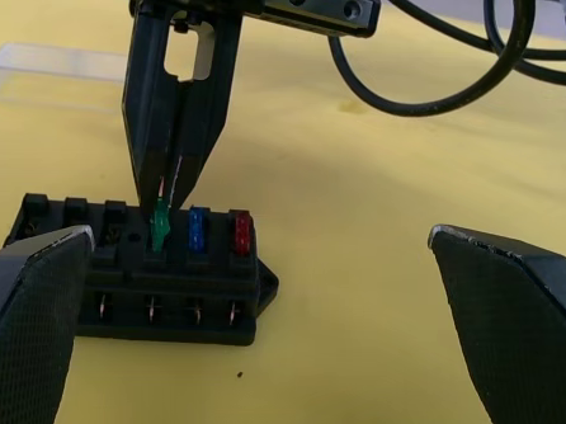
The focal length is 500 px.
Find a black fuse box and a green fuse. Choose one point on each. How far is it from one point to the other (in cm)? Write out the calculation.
Black fuse box: at (182, 295), depth ≈ 17.7 cm
Green fuse: at (159, 221), depth ≈ 18.0 cm
Difference in the image plane ≈ 2.7 cm
Depth difference = 18.0 - 17.7 = 0.3 cm
Total distance = sqrt(difference in the image plane^2 + depth difference^2) = sqrt(2.7^2 + 0.3^2) = 2.7 cm
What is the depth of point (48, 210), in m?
0.191
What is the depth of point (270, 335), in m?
0.189
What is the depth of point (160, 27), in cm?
15.7
